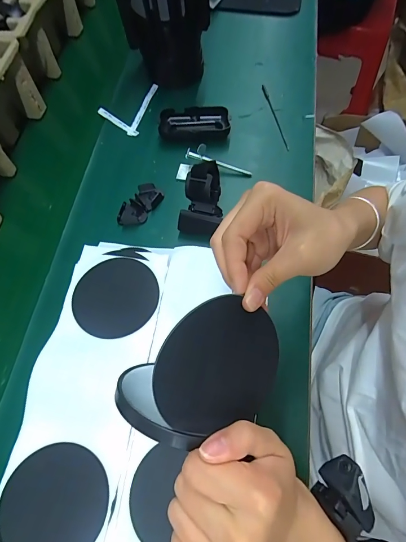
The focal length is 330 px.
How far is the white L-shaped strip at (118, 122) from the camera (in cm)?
55.3
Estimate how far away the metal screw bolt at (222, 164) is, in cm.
48.1
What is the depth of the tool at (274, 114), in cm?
52.9
